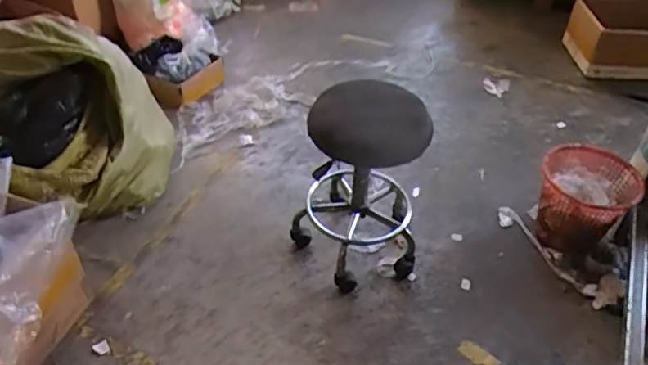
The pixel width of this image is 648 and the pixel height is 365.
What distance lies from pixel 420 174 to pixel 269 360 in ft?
2.591

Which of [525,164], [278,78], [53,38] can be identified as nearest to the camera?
[53,38]

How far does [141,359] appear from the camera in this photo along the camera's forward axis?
1381 millimetres

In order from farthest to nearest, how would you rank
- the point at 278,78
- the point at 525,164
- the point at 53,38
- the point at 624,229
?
the point at 278,78, the point at 525,164, the point at 624,229, the point at 53,38

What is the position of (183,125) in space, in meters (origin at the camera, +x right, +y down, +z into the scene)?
(-0.456, -0.185, 1.830)

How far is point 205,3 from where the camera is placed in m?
2.223

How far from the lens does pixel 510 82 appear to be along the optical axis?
232.9cm

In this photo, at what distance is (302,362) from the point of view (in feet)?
4.613

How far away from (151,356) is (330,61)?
4.694 feet

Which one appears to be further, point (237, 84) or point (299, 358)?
point (237, 84)

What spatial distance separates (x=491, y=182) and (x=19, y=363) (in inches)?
57.48

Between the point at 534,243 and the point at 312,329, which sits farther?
the point at 534,243

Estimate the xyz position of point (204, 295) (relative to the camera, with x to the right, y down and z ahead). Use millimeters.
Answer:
(-316, 301, 1496)

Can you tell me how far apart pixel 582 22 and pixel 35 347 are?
2.436 meters

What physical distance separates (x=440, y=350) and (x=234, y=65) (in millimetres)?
1293

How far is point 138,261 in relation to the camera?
5.076 feet

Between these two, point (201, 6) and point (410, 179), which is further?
point (201, 6)

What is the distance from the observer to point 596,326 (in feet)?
4.936

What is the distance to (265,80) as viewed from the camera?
2.134 m

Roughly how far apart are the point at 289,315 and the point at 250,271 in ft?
0.586

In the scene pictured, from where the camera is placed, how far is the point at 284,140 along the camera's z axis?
1.946m

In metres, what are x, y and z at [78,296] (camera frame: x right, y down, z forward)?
(-0.616, 0.286, 1.412)

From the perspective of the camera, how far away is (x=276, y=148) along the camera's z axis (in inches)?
74.75
